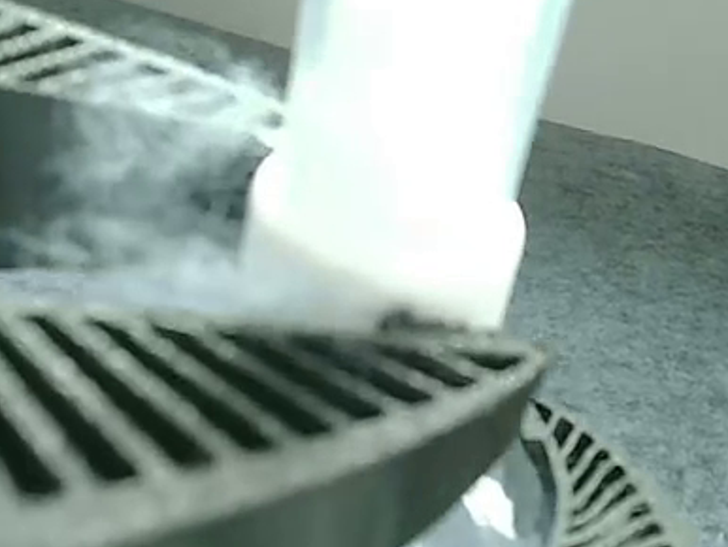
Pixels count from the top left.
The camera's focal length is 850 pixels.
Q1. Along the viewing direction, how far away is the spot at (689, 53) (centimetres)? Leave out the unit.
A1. 42.3

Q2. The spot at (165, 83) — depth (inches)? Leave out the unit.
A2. 3.2

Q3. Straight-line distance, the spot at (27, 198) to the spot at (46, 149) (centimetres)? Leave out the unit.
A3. 0.5

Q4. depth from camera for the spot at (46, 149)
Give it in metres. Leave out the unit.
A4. 0.075

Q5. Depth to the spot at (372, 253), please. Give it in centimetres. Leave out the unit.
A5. 7.2

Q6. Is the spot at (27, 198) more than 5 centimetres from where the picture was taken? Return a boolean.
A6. True

